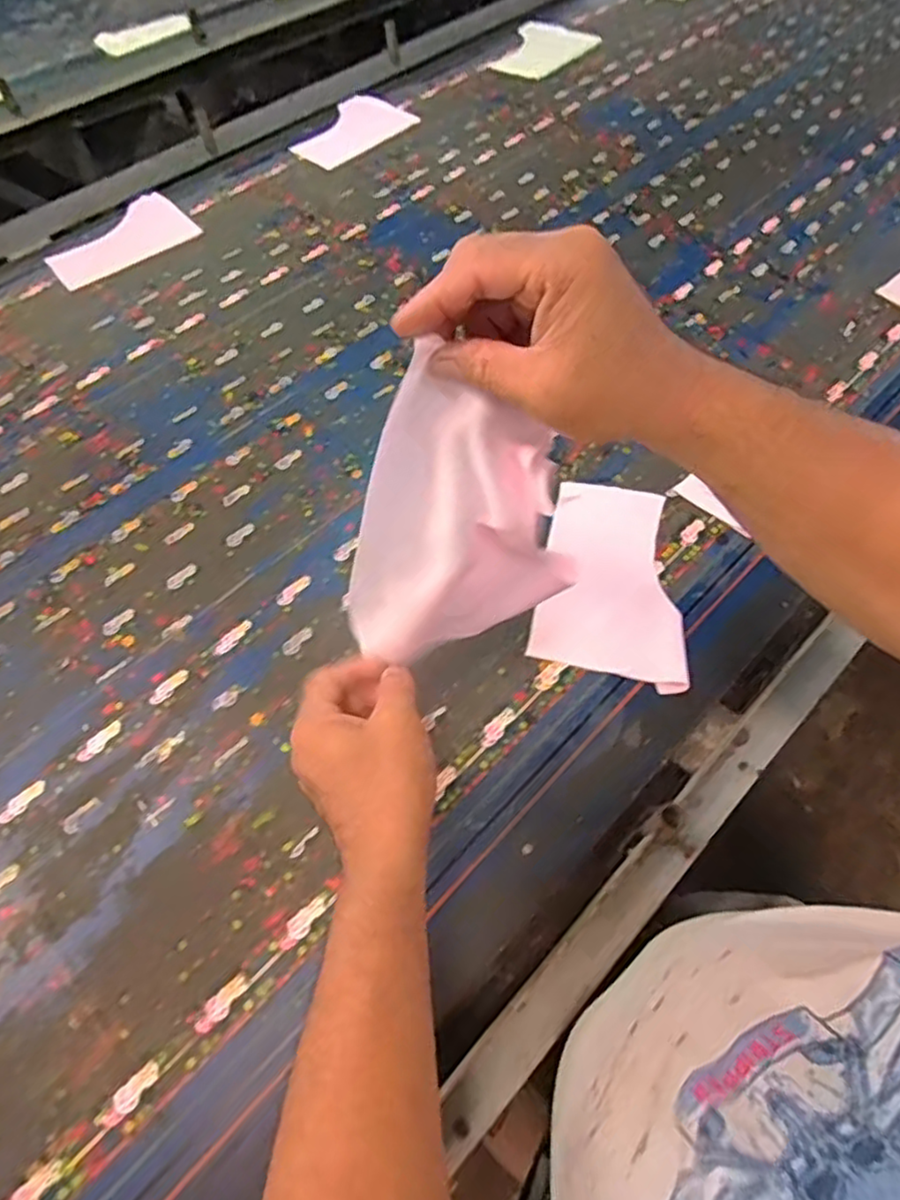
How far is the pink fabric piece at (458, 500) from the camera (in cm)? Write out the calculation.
Edges: (438, 338), (379, 659)
True size: about 19.3 cm
Size in the image = sqrt((438 - 379)^2 + (659 - 338)^2) = 326 px
Focal length: about 660 px
Distance = focal length * true size / size in the image = 660 * 19.3 / 326 = 39.1 cm
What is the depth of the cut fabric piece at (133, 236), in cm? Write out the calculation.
Edges: (50, 270), (182, 210)
True size: about 23.5 cm
Size in the image = sqrt((182 - 50)^2 + (270 - 210)^2) = 145 px
Distance = focal length * true size / size in the image = 660 * 23.5 / 145 = 107.0 cm
